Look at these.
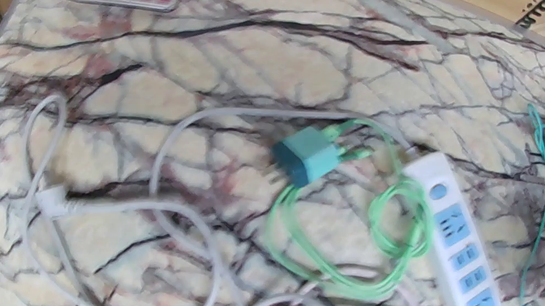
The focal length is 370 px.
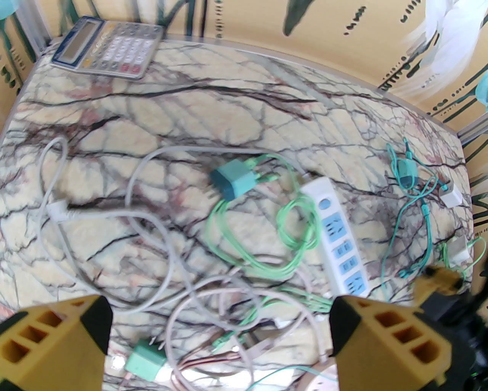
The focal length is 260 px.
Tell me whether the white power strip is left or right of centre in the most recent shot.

right

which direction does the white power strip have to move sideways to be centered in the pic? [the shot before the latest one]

left

